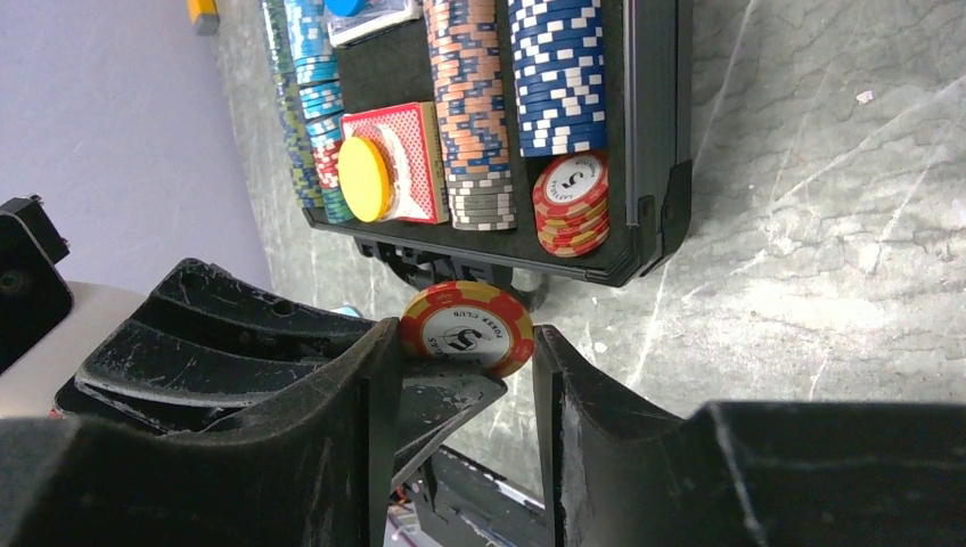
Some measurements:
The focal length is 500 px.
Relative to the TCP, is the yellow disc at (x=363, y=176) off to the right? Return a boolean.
false
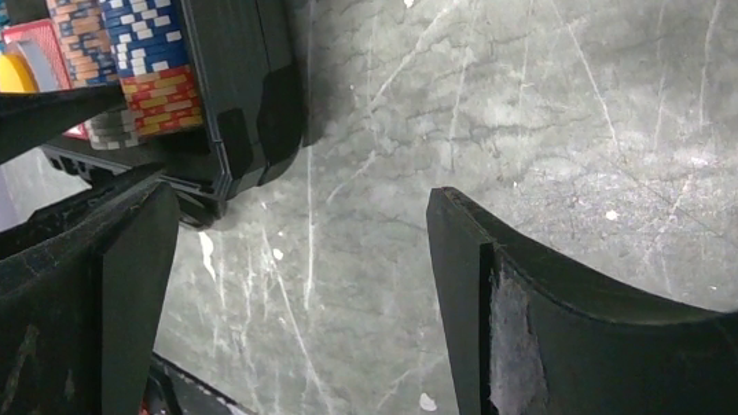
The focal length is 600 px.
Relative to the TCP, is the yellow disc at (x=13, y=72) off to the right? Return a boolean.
false
